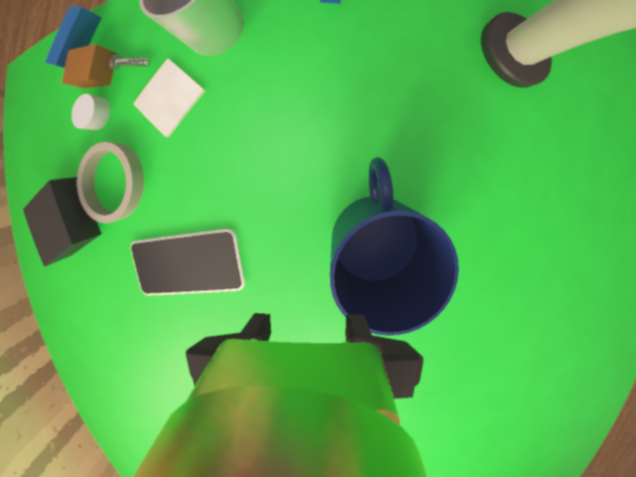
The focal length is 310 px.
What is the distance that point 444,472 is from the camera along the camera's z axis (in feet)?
1.305

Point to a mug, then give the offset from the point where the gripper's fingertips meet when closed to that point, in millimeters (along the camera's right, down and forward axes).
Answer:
(391, 260), offset (81, -23, 150)

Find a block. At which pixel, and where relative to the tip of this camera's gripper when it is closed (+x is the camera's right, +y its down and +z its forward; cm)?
(88, 67), offset (-25.5, -23.9, 7.9)

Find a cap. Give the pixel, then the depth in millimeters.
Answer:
(90, 112), 266 millimeters

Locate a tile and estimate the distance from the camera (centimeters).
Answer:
[168,97], 28.4 centimeters

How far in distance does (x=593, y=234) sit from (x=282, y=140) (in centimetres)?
41.3

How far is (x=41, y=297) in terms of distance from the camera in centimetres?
36.4

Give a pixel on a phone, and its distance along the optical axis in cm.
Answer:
(189,262), 32.1 cm

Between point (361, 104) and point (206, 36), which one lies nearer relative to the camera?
point (206, 36)

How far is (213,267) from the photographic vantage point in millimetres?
321

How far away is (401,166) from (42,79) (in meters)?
0.526

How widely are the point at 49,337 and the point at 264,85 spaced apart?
0.549 m

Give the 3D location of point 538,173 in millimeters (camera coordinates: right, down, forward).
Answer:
(252, -75, 285)

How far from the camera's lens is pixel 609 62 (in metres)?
0.237

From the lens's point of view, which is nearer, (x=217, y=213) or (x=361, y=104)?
(x=361, y=104)

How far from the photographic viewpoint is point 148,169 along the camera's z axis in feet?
1.012

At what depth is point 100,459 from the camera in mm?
547

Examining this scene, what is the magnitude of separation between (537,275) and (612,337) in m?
0.253

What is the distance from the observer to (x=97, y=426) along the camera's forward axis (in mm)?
427

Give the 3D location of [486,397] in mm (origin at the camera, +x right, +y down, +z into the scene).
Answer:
(241, 230, 355)

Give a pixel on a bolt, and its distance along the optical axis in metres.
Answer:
(120, 62), 0.267 metres

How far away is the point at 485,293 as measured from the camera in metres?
0.320
